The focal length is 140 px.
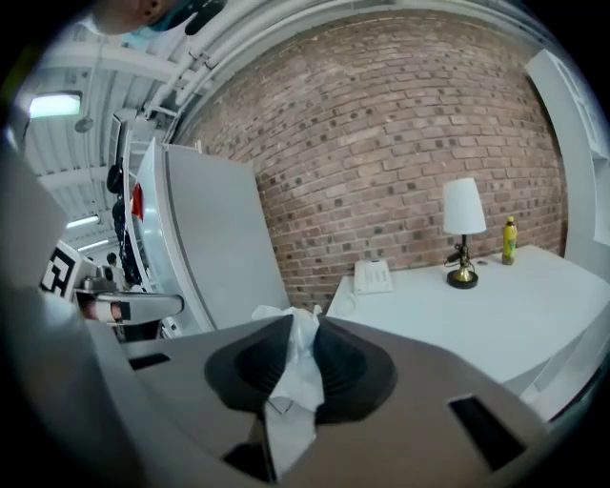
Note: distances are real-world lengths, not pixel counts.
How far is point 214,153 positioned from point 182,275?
1.086 meters

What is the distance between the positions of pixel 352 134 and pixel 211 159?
0.682 metres

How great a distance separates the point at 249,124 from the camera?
2.565 feet

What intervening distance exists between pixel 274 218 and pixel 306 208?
8.74 inches

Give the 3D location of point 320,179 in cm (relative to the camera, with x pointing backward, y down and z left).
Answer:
(-72.1, -34.4, -7.3)

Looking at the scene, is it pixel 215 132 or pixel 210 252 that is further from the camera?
pixel 215 132

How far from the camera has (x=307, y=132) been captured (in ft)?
2.213

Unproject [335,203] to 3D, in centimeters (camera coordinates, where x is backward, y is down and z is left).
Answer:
(-72.6, -21.4, -14.6)

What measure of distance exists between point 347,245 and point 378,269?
8.08 inches

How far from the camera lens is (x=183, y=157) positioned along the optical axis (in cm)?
39.9

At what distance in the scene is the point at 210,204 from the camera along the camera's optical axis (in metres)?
0.512

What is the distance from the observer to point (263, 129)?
2.484 feet

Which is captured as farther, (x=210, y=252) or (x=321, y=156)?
(x=321, y=156)

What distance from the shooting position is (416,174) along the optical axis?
21.49 inches

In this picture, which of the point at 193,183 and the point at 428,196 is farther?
the point at 428,196

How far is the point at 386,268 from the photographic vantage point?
630 mm

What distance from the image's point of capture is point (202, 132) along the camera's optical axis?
960 mm

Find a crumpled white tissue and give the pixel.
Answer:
(291, 386)
